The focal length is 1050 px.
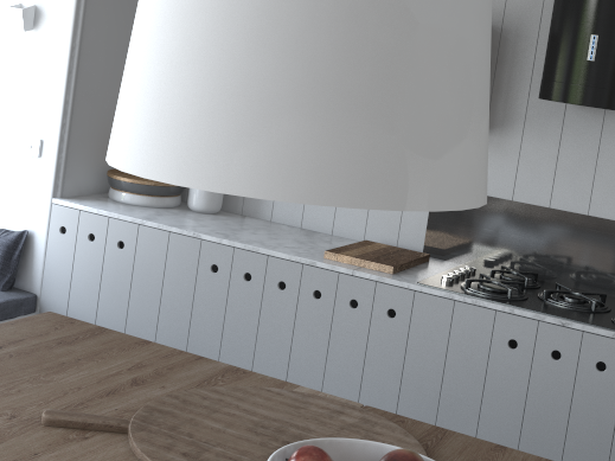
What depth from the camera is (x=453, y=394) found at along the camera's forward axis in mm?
3788

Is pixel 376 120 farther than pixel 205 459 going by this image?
No

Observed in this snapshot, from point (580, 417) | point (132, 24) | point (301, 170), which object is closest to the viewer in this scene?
point (301, 170)

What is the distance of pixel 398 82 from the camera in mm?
1043

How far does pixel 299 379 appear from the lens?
13.3 feet

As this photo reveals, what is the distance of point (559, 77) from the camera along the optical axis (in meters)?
3.68

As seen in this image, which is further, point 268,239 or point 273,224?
point 273,224

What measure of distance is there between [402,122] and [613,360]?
2.69m

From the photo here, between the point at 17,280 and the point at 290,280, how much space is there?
1.36 metres

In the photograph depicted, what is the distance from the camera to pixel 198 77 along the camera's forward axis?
41.4 inches

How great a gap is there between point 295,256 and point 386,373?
0.56 meters

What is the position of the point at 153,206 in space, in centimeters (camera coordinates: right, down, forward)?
(-68, -11, 463)

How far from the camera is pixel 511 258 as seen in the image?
4.22 m

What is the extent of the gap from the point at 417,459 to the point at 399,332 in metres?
2.16

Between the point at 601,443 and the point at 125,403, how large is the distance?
1.92 meters

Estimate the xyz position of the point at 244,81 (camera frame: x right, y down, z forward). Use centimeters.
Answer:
(-6, -15, 103)

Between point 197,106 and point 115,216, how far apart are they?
11.2ft

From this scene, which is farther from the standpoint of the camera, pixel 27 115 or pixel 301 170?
pixel 27 115

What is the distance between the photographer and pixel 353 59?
3.36 ft

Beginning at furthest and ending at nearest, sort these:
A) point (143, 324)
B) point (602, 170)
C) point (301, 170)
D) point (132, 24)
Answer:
point (132, 24) > point (143, 324) > point (602, 170) > point (301, 170)

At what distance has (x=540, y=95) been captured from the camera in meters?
3.79

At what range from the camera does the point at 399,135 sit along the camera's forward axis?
105 centimetres

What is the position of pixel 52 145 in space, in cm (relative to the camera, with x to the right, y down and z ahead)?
(-109, -37, 451)
